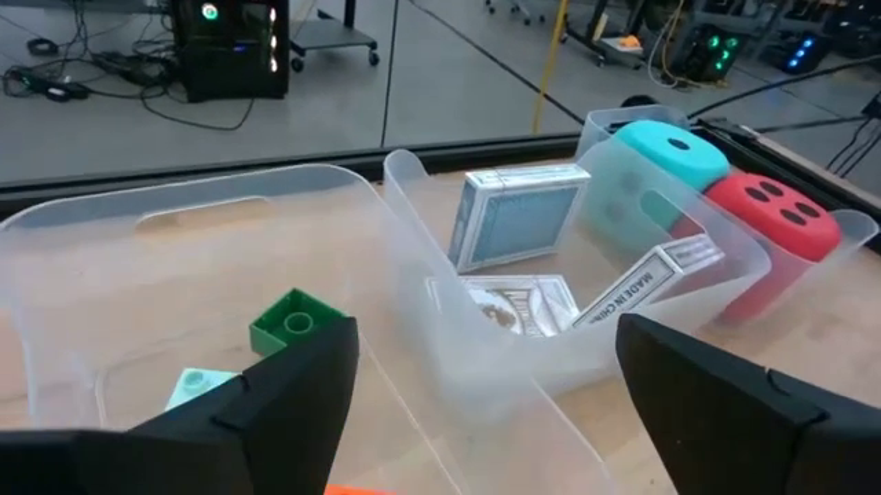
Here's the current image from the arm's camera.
the red die z distance from camera:
28 centimeters.
L/R of the green brick w.r.t. gripper:
Left.
the green brick offset from the jaw tips along pointing direction:
10 centimeters.
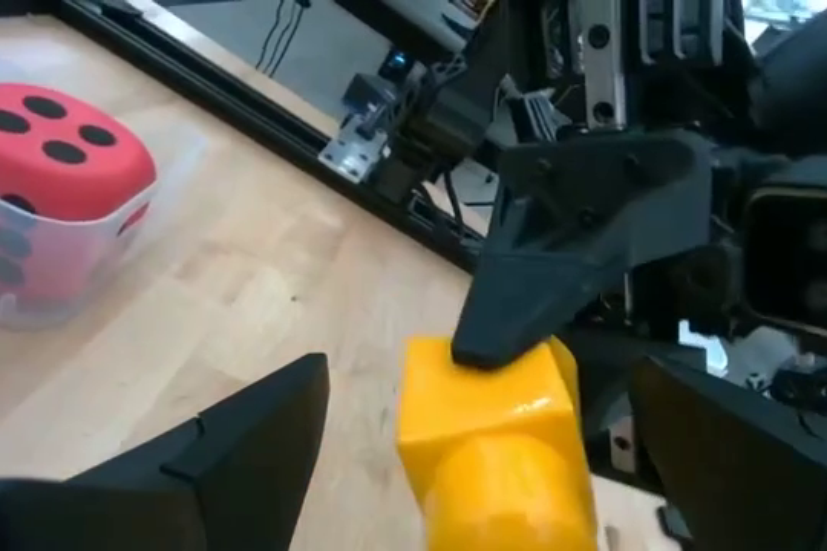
the red die seen at (x=35, y=147) z distance from camera:
22 centimeters.
L/R of the red die seen at (x=35, y=147) w.r.t. gripper:
Left.
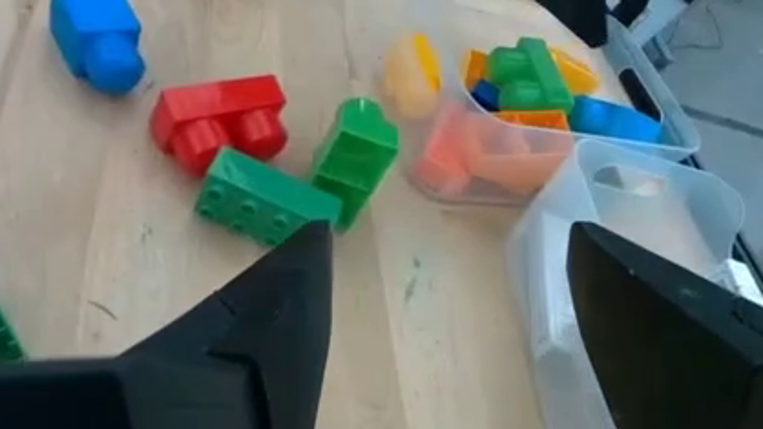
the blue brick seen at (x=95, y=26) z distance from camera:
29 centimeters.
L/R of the blue brick seen at (x=95, y=26) w.r.t. gripper:
Left.
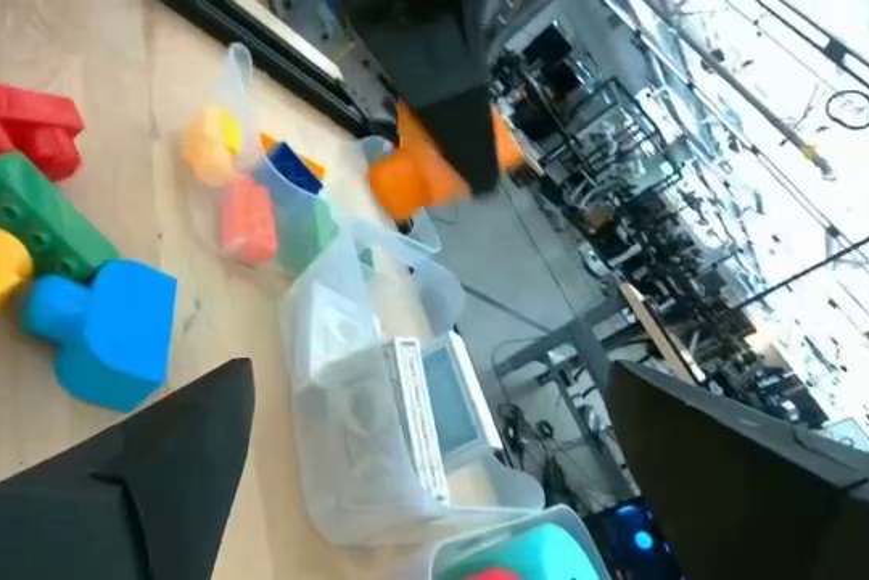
the green brick seen at (x=13, y=200) z distance from camera:
23 centimeters.
L/R of the green brick seen at (x=13, y=200) w.r.t. gripper:
Left.
